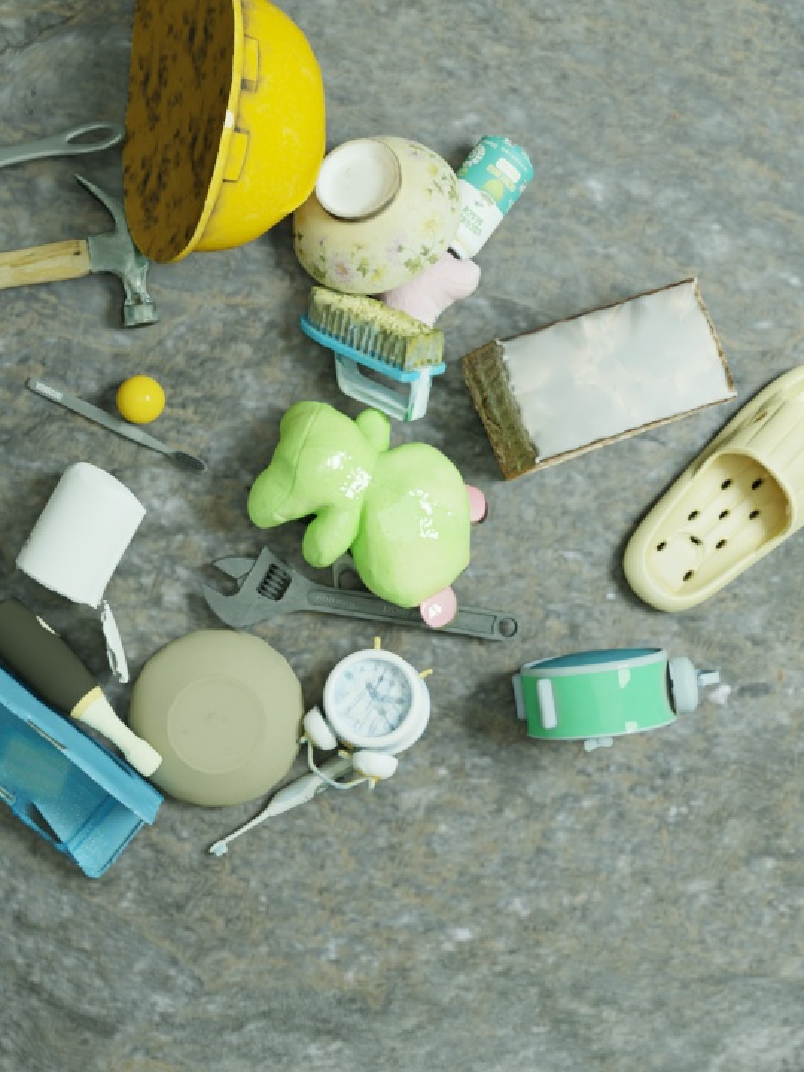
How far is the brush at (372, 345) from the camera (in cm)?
112.8
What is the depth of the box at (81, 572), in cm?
112.1
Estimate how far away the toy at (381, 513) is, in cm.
111.5
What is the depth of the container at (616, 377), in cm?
112.8
